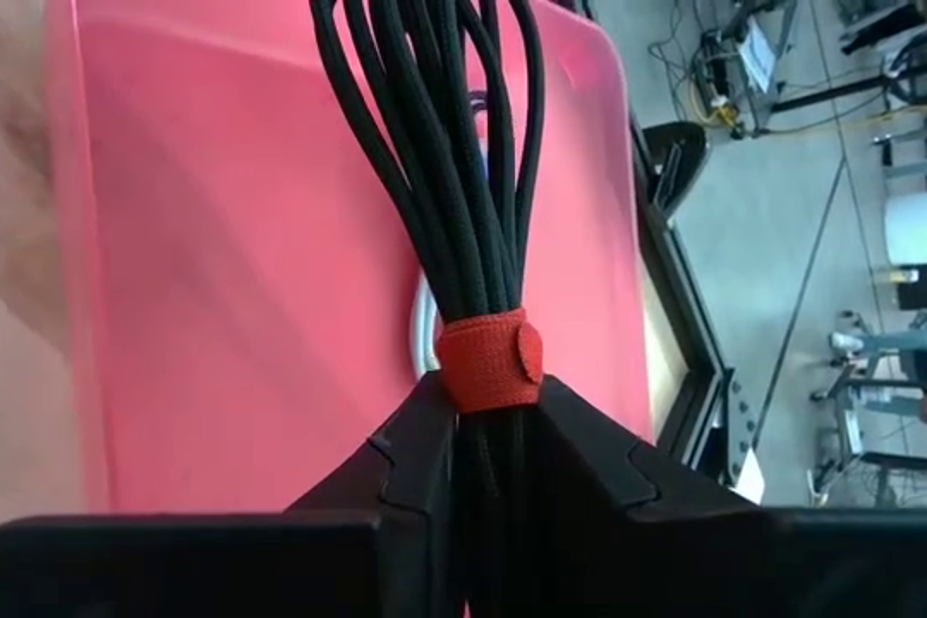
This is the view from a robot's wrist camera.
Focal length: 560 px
In reality, the red fabric strap is 1.6 cm wide.
Between the translucent pink plastic bin and the red fabric strap, the one more in the foreground is the red fabric strap.
